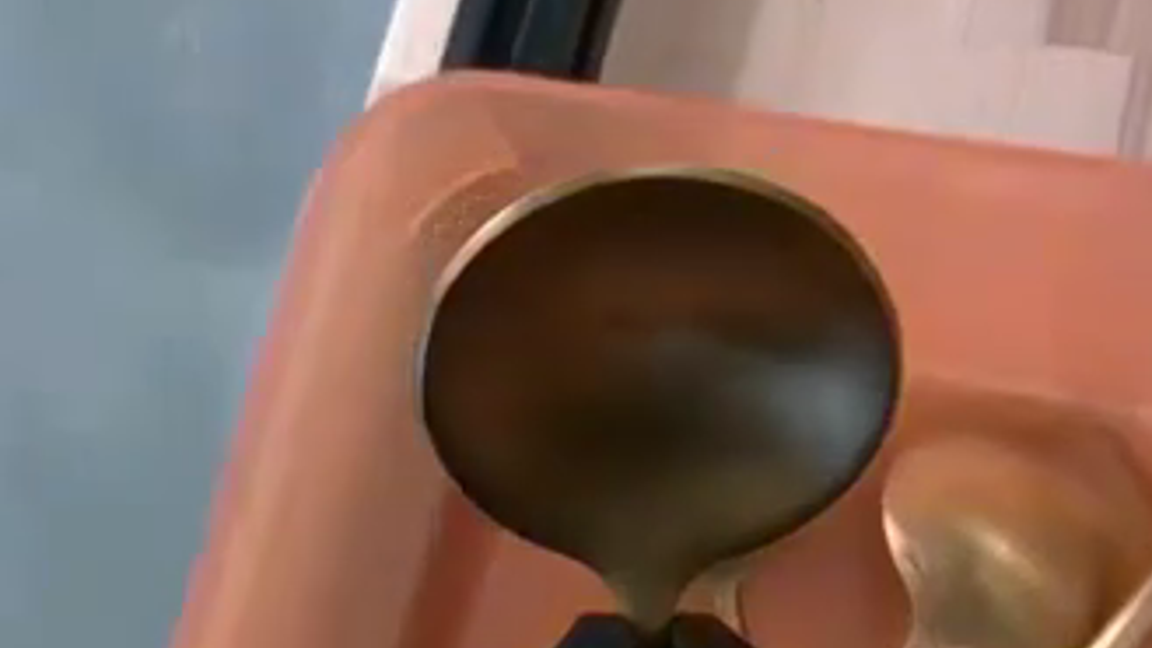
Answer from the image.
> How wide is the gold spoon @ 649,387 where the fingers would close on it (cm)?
In reality, the gold spoon @ 649,387 is 3.9 cm wide.
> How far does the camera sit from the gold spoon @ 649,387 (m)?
The gold spoon @ 649,387 appears at a camera distance of 0.102 m.
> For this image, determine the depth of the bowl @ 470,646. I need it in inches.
In camera coordinates, the bowl @ 470,646 has a depth of 7.2 in.
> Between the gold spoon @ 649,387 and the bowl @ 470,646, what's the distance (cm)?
The segment joining the gold spoon @ 649,387 and the bowl @ 470,646 has a length of 9.0 cm.
